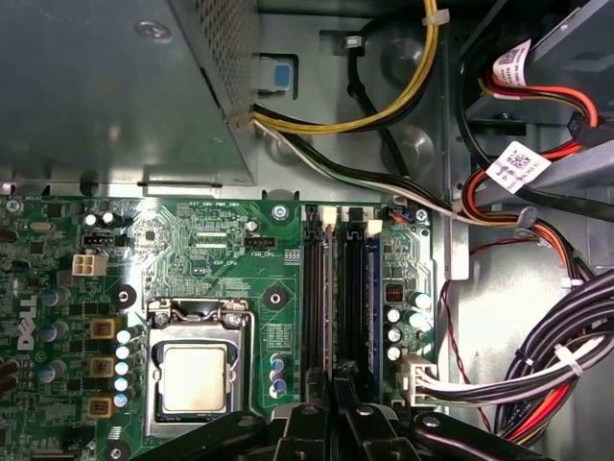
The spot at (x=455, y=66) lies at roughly 20.9 cm from the camera.
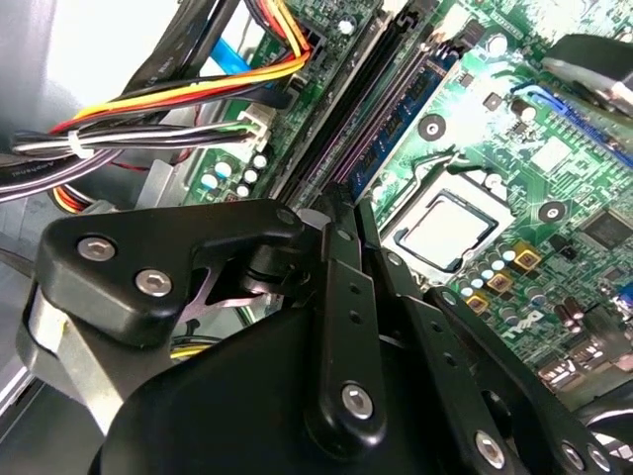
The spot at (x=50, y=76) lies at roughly 18.9 cm from the camera.
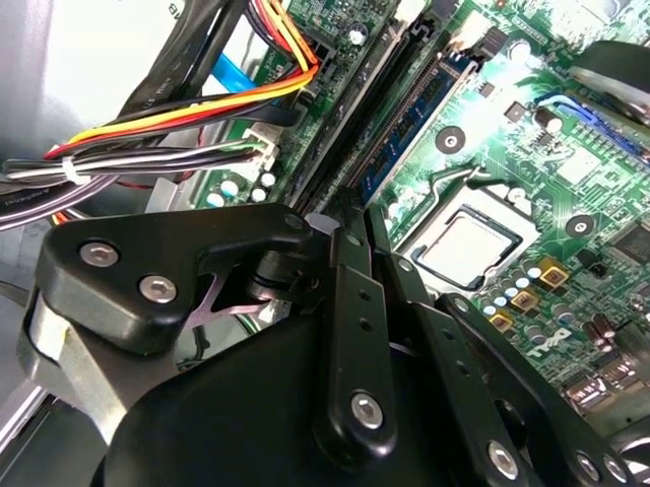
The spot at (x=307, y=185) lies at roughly 16.8 cm from the camera.
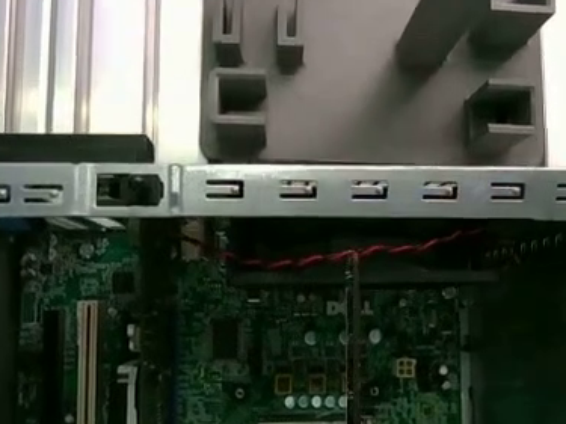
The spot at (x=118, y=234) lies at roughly 33.7 cm from the camera.
